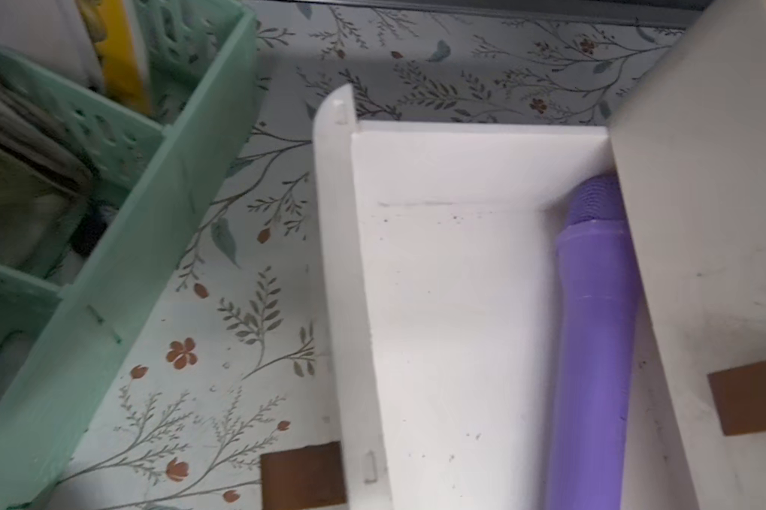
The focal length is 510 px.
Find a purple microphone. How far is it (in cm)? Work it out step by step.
Location: (595, 244)
Opposite edges: (549, 454), (623, 458)
Size in pixels = √((623 − 549)² + (458 − 454)²) = 74 px
Real size ≈ 3.3 cm
Depth = focal length × real size / size in pixels = 510 × 3.3 / 74 = 22.7 cm
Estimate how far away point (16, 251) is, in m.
0.26
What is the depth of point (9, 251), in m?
0.26
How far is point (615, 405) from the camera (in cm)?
23.2
